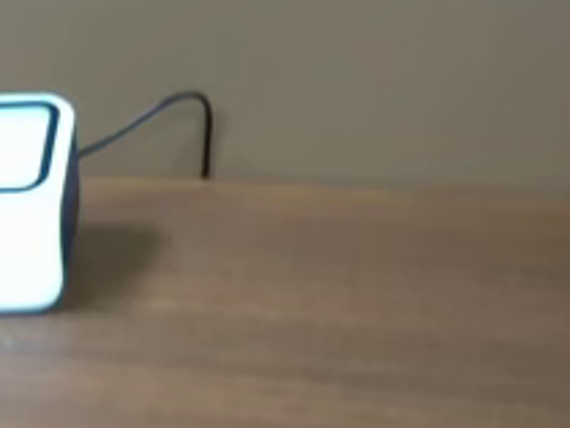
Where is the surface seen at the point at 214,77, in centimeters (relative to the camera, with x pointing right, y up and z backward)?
(-5.1, 9.5, -61.8)

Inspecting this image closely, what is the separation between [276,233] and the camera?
57.3cm

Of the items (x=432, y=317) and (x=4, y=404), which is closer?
(x=4, y=404)

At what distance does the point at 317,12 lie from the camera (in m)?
0.59

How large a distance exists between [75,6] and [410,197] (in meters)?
0.27

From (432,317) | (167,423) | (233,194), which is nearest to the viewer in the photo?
(167,423)

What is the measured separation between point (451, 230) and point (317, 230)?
84 millimetres

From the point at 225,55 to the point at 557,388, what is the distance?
0.32 meters

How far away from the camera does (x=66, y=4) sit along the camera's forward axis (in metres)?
0.61

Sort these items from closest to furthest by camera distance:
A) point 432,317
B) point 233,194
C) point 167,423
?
point 167,423
point 432,317
point 233,194

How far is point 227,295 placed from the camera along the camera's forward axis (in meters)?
0.50

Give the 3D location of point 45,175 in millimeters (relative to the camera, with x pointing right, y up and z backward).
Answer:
(-136, 21, -488)

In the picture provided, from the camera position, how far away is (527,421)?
1.323ft

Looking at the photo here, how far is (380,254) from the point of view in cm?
54.6

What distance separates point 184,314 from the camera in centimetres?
48.3

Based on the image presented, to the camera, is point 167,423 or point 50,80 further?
point 50,80

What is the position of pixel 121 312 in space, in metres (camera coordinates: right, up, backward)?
(-0.092, -0.054, -0.485)

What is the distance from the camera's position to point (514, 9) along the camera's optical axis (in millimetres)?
578

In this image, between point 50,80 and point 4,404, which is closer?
point 4,404

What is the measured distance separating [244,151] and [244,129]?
0.67 inches

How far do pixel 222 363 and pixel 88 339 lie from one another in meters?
0.07

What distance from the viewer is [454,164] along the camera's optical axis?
2.063 feet

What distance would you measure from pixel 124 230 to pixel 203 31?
0.15 m
